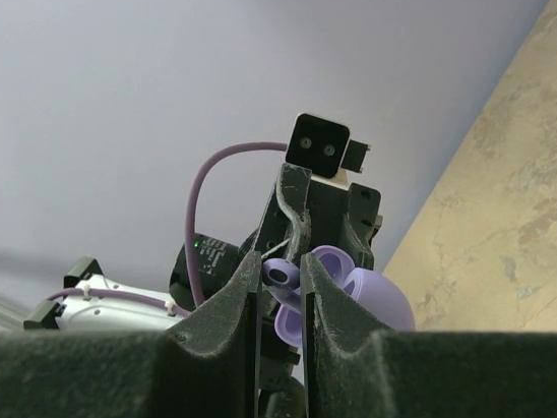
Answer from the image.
whether point 65,36 is farther from the viewer than point 25,310 No.
whether point 3,153 is farther from the viewer than point 515,60 Yes.
Guess how far point 333,67 is from the lens. In meters, please. Leave out the unit. 0.68
Point 41,7 is how far from the camera? In meters, please. Leave out the unit. 0.68
Depth of point 54,235 from the viewer? In meters, please. Leave out the unit. 0.77
Can you measure point 515,60 to point 3,153? In meters, please. Leave out the unit. 0.89
